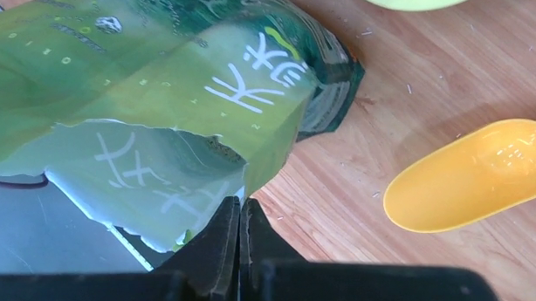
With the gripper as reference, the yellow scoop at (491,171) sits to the right.
